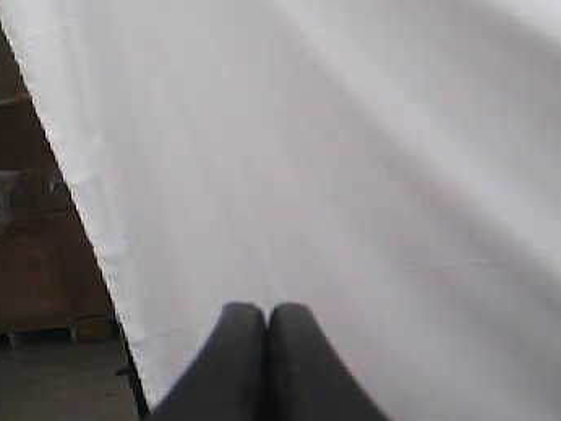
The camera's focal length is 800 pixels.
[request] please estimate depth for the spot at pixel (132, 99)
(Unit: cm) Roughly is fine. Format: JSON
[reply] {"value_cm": 118}
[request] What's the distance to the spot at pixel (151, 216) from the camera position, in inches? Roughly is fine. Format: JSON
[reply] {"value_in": 48}
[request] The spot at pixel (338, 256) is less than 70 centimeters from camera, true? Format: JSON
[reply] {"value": false}
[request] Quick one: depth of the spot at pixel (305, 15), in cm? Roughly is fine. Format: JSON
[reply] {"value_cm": 107}
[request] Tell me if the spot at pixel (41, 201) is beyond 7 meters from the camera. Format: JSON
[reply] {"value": false}
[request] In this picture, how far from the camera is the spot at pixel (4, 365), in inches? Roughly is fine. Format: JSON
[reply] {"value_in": 153}
